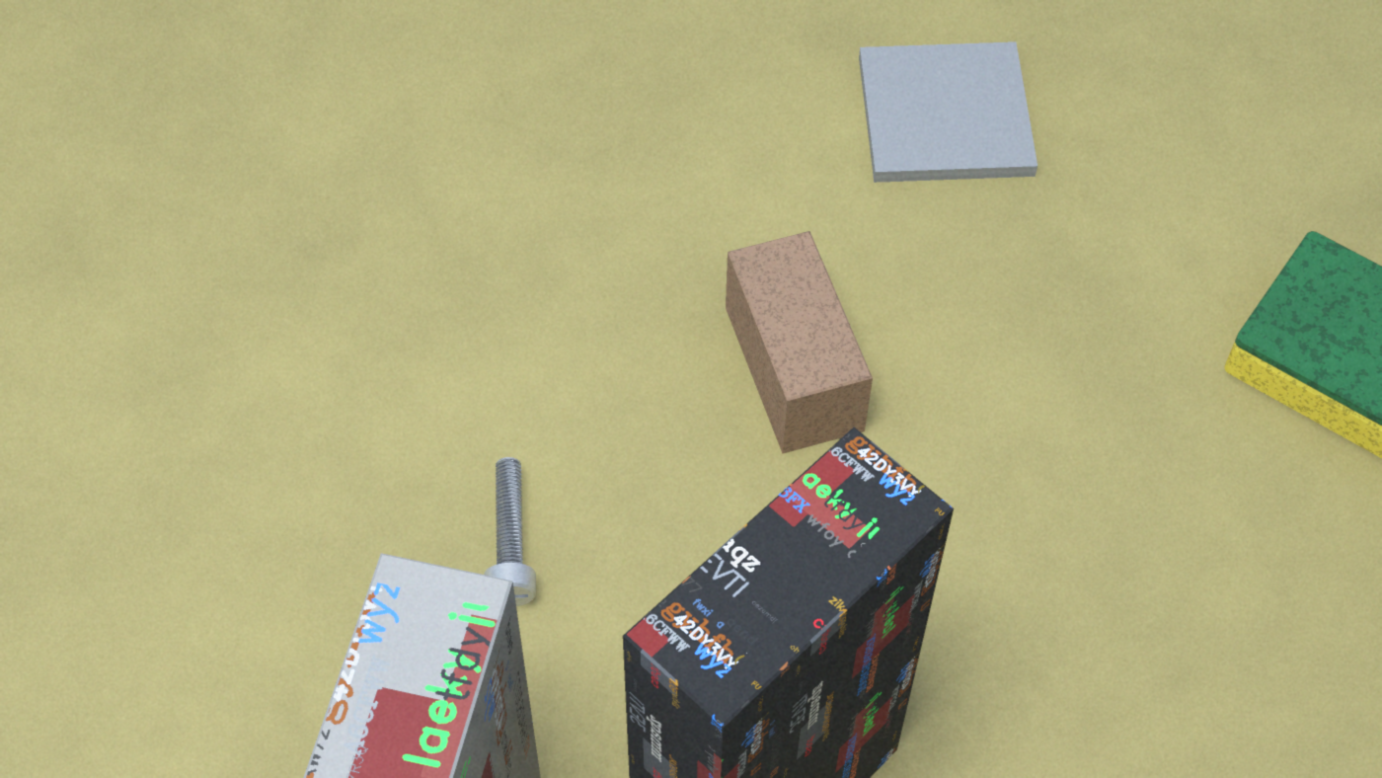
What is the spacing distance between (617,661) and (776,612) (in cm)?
19.8

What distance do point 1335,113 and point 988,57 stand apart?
150mm

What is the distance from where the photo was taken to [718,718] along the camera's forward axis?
56.3 cm

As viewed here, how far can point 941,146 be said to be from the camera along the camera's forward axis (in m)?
0.89

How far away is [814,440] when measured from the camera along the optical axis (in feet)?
2.66

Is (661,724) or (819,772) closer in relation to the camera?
(661,724)

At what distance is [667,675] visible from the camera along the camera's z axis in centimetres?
57.0

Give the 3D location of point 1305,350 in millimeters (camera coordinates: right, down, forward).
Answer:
(236, -15, 810)

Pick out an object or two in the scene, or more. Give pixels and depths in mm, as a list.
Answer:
- tile [947, 112]: 895 mm
- bolt [511, 532]: 779 mm

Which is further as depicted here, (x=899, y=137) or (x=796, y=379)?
(x=899, y=137)

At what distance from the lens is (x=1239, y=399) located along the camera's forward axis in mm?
828

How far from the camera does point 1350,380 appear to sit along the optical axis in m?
0.80

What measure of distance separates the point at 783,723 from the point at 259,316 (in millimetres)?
336

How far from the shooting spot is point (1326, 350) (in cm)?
81.0

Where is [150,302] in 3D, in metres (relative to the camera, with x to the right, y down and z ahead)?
(-0.217, -0.035, 0.849)

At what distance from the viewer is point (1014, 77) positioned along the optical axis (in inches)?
35.63

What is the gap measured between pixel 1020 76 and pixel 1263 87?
10.6cm

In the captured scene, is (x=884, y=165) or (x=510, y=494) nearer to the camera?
(x=510, y=494)
